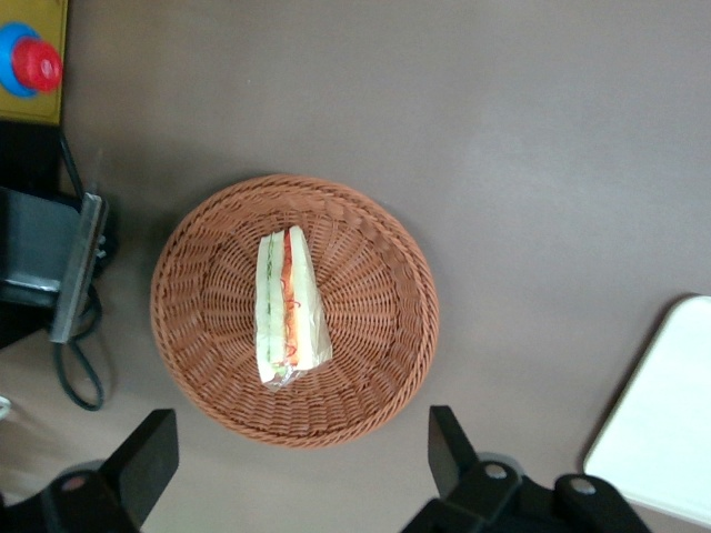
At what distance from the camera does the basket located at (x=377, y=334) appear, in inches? 19.0 in
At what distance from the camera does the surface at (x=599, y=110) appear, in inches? 16.7 in
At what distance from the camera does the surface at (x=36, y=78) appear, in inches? 14.5 in
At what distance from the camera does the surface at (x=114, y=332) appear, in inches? 19.9 in
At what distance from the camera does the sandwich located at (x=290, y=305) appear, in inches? 15.6 in
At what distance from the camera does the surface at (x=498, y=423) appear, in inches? 20.4 in
